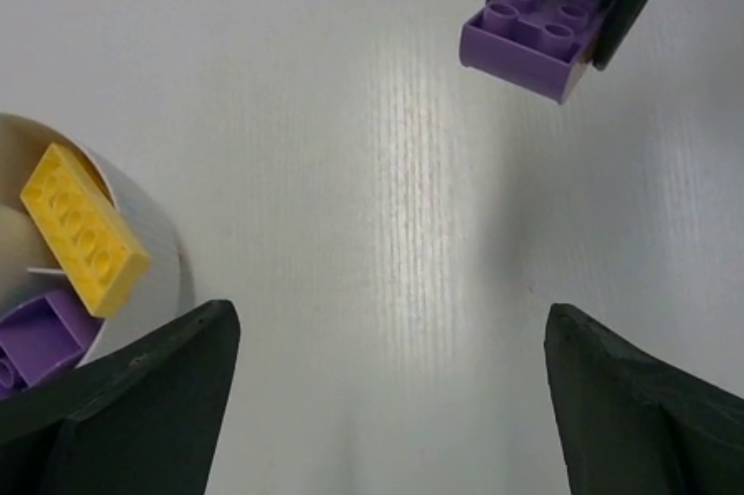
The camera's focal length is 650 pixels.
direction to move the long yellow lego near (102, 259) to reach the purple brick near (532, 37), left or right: right
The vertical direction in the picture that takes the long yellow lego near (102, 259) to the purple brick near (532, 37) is up.
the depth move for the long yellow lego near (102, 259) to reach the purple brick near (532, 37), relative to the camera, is closer
